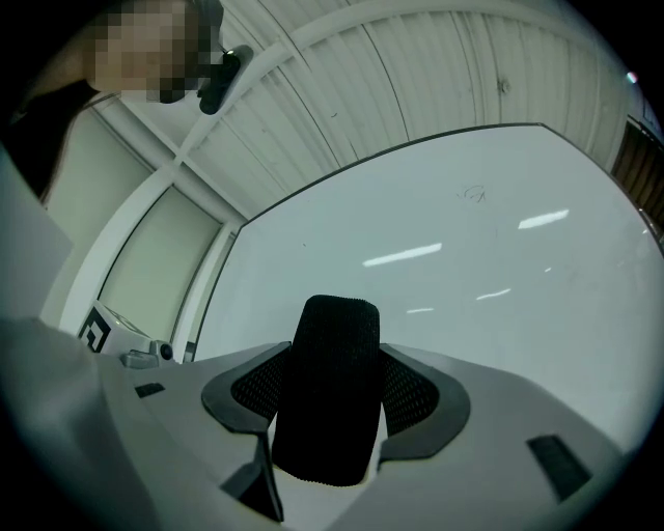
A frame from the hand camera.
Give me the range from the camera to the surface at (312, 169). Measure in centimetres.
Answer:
146.7 cm.
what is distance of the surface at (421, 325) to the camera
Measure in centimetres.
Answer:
17.7 cm.
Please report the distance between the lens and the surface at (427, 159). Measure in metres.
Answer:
0.317 m.
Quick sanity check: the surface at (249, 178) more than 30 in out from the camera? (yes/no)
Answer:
Yes.
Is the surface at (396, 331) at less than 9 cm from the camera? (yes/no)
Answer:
No.
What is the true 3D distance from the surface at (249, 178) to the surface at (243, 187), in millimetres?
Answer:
154 mm.
